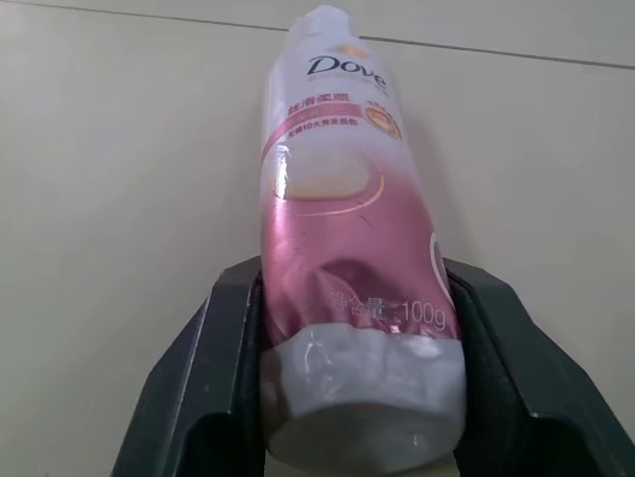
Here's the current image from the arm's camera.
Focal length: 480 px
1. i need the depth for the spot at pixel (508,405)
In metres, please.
0.060 metres
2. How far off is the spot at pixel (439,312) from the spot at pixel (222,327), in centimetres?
3.1 centimetres
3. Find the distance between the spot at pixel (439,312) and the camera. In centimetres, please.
7.0 centimetres
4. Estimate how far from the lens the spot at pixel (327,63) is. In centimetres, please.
12.2 centimetres
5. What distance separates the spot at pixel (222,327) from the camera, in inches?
2.6 inches
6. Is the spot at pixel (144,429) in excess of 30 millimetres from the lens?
yes
